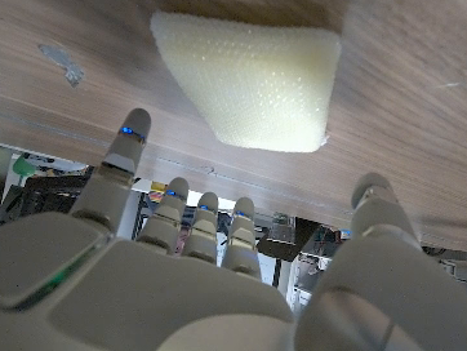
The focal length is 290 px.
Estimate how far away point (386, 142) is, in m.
0.195
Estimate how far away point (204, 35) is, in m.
0.109
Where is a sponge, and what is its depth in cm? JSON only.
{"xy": [252, 70], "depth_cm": 11.2}
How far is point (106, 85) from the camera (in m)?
0.193
